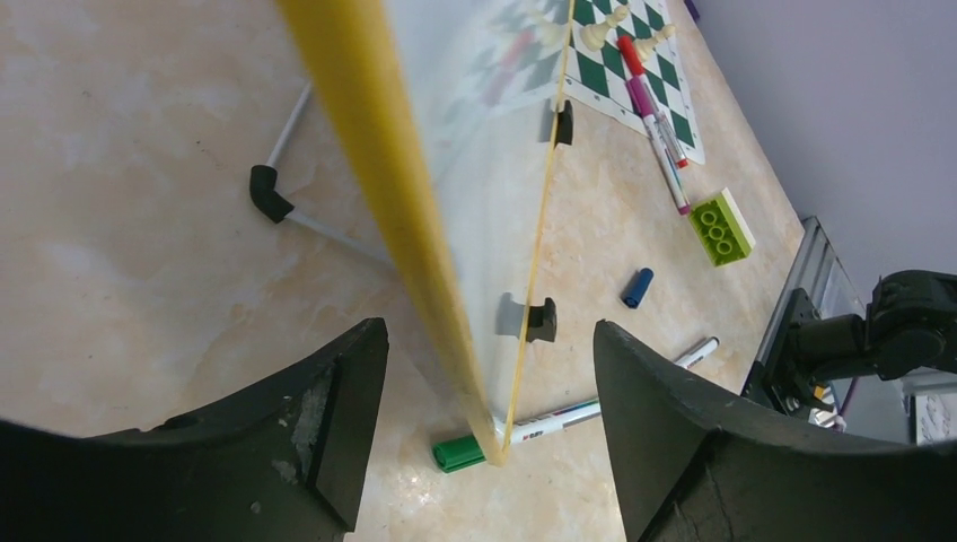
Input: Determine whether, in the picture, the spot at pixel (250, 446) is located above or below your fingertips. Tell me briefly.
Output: In the picture, the spot at pixel (250, 446) is below the fingertips.
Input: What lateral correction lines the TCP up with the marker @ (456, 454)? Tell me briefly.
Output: From here, 1.4 centimetres left.
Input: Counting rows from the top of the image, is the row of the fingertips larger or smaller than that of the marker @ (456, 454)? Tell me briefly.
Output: The row number is smaller for the fingertips.
